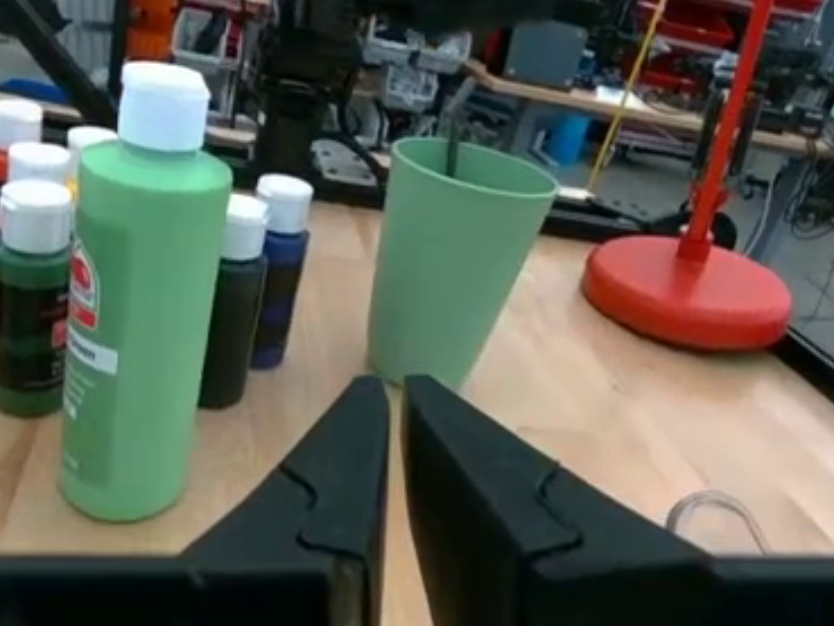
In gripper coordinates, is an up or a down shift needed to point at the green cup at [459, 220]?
Down.
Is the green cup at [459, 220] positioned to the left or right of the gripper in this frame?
Right.
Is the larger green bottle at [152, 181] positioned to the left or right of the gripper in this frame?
Left.
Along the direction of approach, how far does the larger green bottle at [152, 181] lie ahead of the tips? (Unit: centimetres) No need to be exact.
12 centimetres.
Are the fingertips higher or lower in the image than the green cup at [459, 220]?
Lower.
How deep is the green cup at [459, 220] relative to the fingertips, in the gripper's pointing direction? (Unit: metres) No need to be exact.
0.23 metres.
